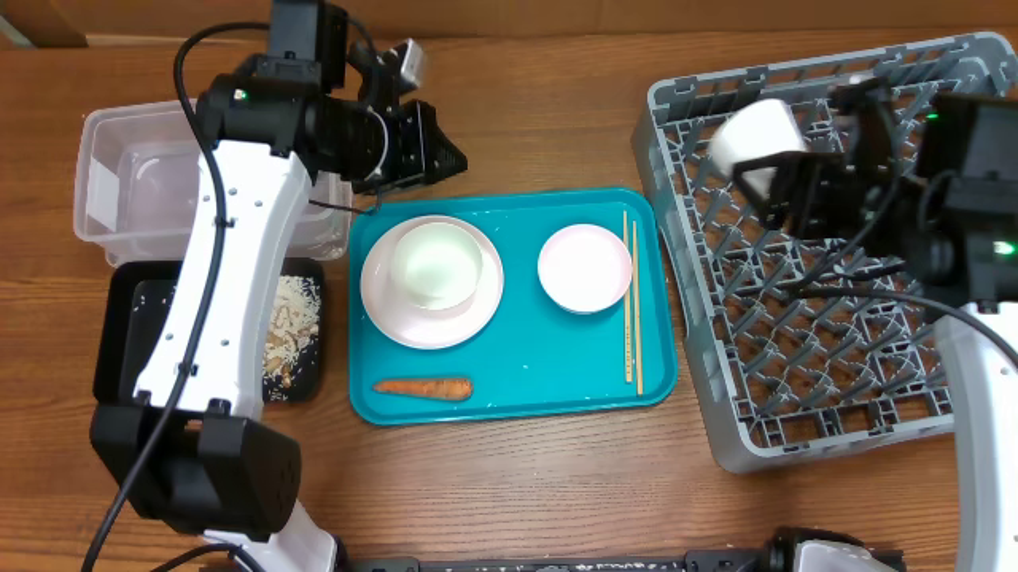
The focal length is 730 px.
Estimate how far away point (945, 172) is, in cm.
50.3
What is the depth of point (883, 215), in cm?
54.8
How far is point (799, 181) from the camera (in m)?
0.583
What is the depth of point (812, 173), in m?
0.572
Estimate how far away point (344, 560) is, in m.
0.720
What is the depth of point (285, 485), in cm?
48.9
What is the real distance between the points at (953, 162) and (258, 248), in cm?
47.0
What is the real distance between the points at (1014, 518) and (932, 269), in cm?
15.2
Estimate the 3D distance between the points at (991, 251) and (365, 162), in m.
0.458
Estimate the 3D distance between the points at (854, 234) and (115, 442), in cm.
54.2
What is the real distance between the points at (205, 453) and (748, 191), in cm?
48.4
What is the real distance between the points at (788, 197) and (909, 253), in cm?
12.7
